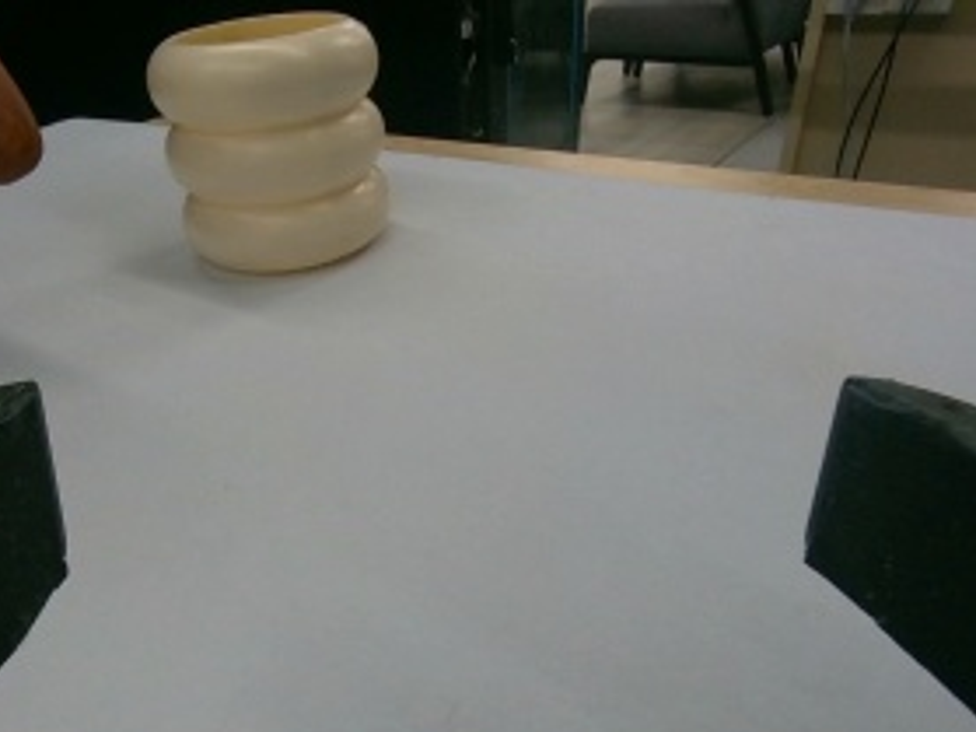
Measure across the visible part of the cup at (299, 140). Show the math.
Actual size ≈ 10.1 cm
Edges: (165, 153), (384, 133)
Size in the image = sqrt((384 - 165)^2 + (153 - 133)^2) = 220 px
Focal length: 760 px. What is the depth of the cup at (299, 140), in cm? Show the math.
Depth = focal length * actual size / size in the image = 760 * 10.1 / 220 = 34.9 cm
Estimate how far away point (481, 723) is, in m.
0.157
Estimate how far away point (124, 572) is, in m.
0.205
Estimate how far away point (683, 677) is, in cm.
16.1
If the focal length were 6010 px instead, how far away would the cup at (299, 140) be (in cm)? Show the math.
Depth = focal length * actual size / size in the image = 6010 * 10.1 / 220 = 275.9 cm
